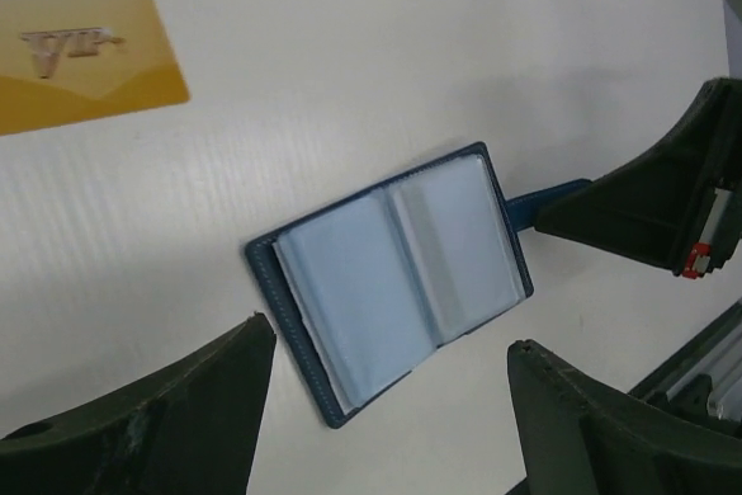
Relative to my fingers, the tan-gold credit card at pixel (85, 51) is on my left.
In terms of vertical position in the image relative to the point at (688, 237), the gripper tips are further down.
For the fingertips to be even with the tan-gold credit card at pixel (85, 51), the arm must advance 0.11 metres.
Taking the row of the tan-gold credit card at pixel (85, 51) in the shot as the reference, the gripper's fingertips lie below it.
